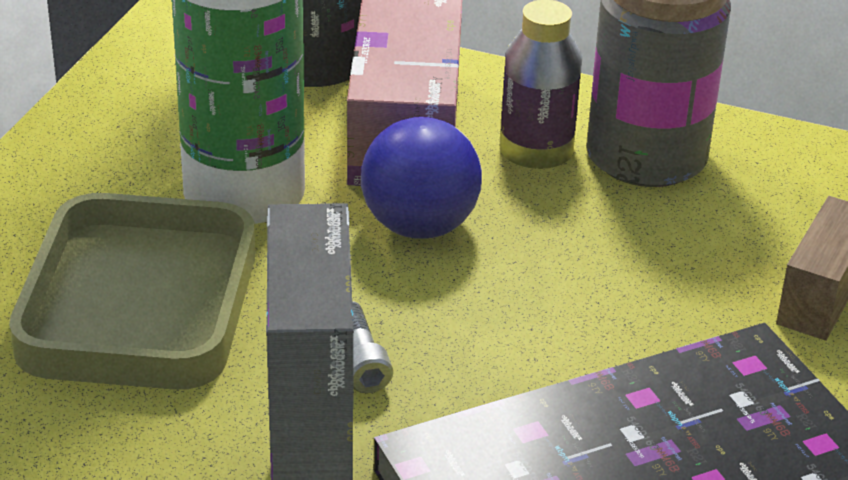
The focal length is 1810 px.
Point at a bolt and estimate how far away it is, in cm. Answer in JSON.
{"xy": [368, 357], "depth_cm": 97.2}
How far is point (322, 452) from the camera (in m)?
0.819
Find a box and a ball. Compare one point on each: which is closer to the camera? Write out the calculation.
Box: at (309, 342), depth ≈ 77.9 cm
Ball: at (421, 177), depth ≈ 105.0 cm
Compare the depths: 77.9 < 105.0
Closer to the camera: box
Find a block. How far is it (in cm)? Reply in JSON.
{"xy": [818, 274], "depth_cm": 101.1}
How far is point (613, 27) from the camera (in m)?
1.092
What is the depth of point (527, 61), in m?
1.121
